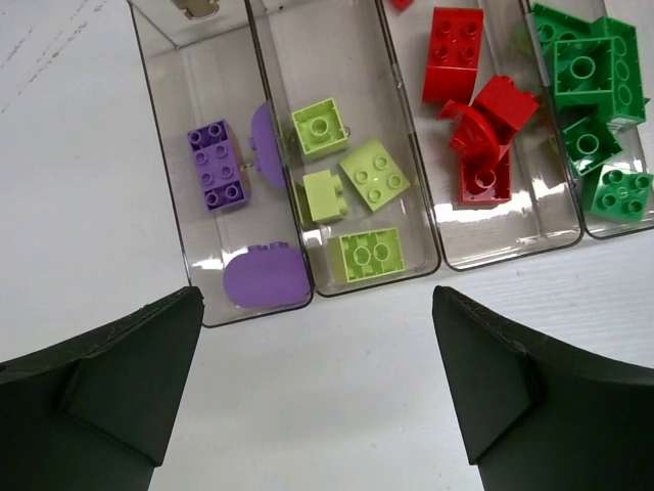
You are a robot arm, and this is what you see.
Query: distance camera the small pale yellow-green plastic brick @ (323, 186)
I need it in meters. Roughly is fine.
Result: 0.26
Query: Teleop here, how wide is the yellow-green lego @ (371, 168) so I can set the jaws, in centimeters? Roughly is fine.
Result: 3
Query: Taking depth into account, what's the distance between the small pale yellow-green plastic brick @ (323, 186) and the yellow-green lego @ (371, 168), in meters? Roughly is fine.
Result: 0.04
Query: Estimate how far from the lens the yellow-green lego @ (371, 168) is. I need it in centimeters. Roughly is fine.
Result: 27
